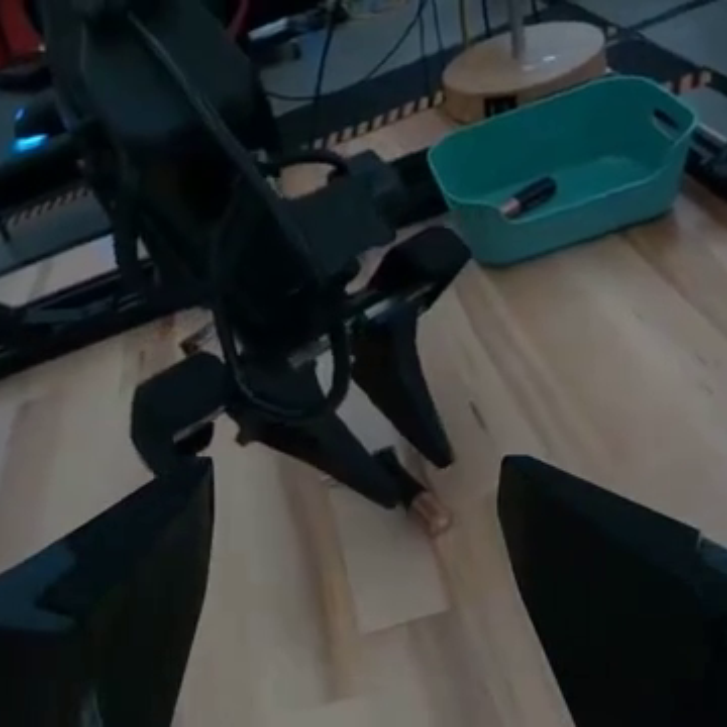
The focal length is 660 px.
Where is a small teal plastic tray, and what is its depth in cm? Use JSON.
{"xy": [598, 138], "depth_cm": 47.3}
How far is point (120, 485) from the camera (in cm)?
41.9
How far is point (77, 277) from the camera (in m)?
0.631
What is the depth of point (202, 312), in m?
0.516
